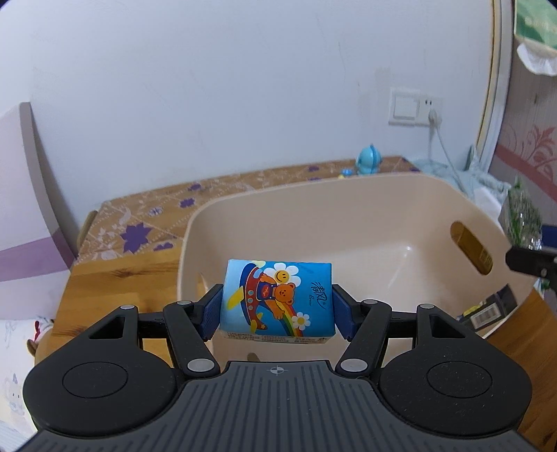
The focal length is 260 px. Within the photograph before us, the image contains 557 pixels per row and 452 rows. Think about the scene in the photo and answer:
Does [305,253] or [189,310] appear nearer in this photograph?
[189,310]

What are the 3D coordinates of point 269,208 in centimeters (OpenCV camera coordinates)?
(-0.9, -2.0, 27.1)

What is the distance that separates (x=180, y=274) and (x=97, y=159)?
0.439 m

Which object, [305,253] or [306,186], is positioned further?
[305,253]

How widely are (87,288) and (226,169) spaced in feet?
1.174

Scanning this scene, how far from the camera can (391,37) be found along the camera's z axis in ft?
1.331

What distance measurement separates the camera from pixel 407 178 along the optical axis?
282 mm

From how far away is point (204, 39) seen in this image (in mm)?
354

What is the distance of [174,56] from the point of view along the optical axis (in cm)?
36.0

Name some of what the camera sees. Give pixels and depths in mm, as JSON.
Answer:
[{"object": "beige plastic tub", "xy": [366, 223], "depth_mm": 311}, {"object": "blue cartoon-bear tissue pack", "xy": [277, 299], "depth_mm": 132}, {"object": "wooden table", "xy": [115, 282], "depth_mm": 319}]

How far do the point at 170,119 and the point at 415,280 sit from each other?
0.492 m

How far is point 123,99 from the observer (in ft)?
1.248

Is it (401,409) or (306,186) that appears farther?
(306,186)

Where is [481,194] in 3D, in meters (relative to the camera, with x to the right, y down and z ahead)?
(0.293, -0.049, 0.286)

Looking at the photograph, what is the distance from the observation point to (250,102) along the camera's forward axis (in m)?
0.454

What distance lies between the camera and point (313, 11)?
1.165ft

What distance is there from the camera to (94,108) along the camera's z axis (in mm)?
369

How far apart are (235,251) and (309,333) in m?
0.181
